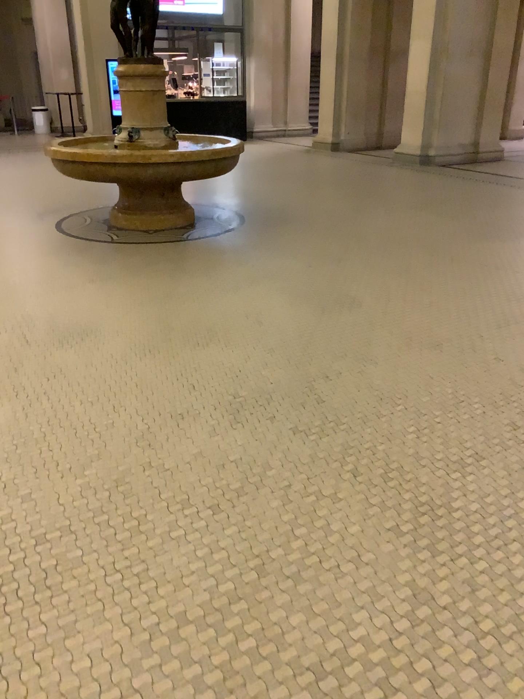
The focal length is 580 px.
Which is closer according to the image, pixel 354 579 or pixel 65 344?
pixel 354 579

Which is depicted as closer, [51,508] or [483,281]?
[51,508]

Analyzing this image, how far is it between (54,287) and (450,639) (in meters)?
3.50

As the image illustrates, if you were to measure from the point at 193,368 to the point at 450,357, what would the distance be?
136 cm

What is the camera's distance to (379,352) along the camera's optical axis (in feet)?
10.3

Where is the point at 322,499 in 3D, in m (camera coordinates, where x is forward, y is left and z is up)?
(2.04, -0.22, -0.55)

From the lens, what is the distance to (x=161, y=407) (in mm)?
2619

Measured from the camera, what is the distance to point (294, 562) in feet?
5.82

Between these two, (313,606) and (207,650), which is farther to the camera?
(313,606)

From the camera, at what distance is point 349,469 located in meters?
2.20

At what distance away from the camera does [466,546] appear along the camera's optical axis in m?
1.84

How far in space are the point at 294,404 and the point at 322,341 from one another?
73 cm

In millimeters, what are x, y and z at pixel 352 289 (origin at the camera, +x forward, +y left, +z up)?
(4109, -646, 371)

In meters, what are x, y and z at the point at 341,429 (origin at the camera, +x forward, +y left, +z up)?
(2.46, -0.34, -0.37)

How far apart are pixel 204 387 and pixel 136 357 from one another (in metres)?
0.51

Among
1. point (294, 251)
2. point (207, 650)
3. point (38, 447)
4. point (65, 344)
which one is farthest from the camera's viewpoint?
point (294, 251)

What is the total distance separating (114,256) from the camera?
4.84 m

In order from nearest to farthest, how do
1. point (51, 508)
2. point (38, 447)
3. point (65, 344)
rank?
point (51, 508), point (38, 447), point (65, 344)

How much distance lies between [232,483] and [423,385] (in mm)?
1168

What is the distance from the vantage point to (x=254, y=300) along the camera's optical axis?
3896mm

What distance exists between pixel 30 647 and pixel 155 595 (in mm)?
342

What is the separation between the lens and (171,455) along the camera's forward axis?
228 cm

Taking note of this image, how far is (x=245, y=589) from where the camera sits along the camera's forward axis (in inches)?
66.1
